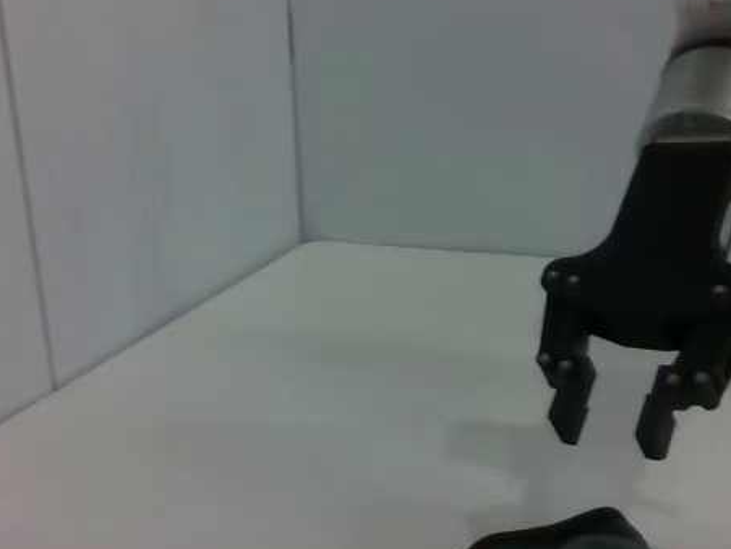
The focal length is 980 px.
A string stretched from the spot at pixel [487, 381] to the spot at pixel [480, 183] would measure 30 cm.
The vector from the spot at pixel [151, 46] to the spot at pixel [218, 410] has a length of 27 cm.
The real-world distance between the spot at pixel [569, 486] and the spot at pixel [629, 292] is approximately 14 cm.
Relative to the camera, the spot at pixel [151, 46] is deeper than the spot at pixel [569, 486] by 19 cm.
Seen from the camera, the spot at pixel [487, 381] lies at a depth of 65 cm.
